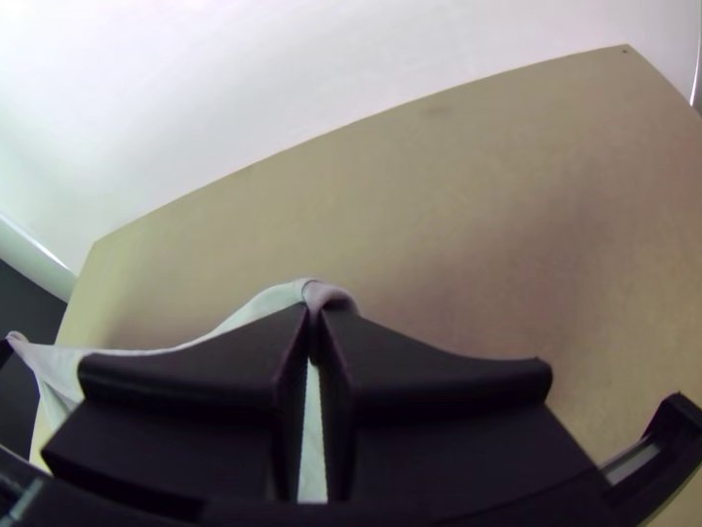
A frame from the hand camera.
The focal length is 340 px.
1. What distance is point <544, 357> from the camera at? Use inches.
Approximately 7.7 inches.
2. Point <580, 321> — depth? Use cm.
Approximately 19.3 centimeters.
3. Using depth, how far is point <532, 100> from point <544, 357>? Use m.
Approximately 0.271 meters.
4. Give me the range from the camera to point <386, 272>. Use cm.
Approximately 29.0 centimeters.
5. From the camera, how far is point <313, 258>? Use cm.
Approximately 33.7 centimeters.
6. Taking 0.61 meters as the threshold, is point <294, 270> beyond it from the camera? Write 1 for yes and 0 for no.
0
